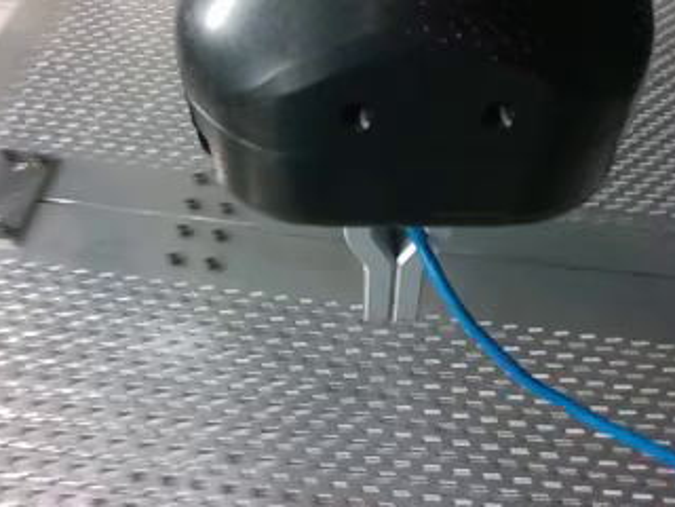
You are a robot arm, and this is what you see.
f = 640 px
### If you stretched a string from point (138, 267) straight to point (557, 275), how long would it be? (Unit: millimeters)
About 343 millimeters apart.

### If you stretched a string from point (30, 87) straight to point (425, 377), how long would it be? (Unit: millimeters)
About 478 millimeters apart.

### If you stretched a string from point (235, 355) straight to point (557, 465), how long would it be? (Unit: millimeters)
About 240 millimeters apart.

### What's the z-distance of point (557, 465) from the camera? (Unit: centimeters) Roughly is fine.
It's about 43 centimeters away.

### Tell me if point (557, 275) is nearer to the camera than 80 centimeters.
yes

